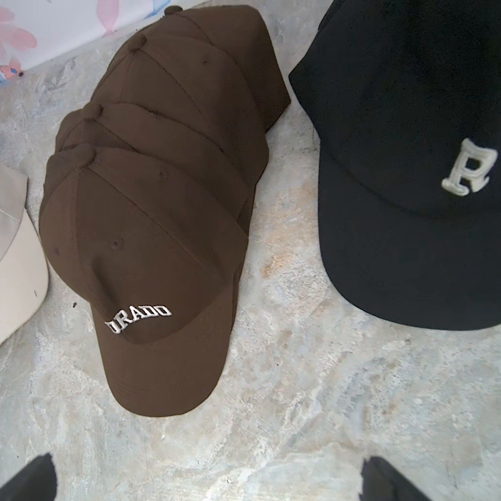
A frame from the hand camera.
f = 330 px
**Question:** In the camera's view, should the gripper head left or right to get from the brown cap near (158, 162) to the black cap near (461, 99)?
Options: right | left
**Answer:** right

**Question:** In a mirrored copy of the camera image, which side of the black cap near (461, 99) would the brown cap near (158, 162) appear on: left or right?
Options: left | right
**Answer:** right

